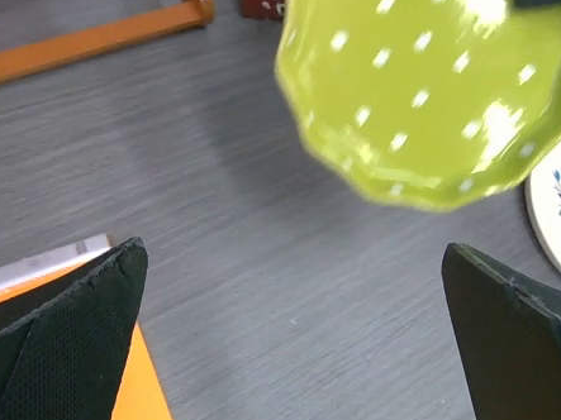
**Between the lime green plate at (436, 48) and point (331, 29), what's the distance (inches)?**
~2.6 inches

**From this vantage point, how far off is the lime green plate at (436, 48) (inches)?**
~11.4 inches

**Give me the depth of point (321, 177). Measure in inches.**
~17.6 inches

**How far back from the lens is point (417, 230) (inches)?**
~17.8 inches

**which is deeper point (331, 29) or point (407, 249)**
Point (407, 249)

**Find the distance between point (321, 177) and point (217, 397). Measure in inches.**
~7.9 inches

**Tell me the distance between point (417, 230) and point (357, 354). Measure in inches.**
~5.0 inches

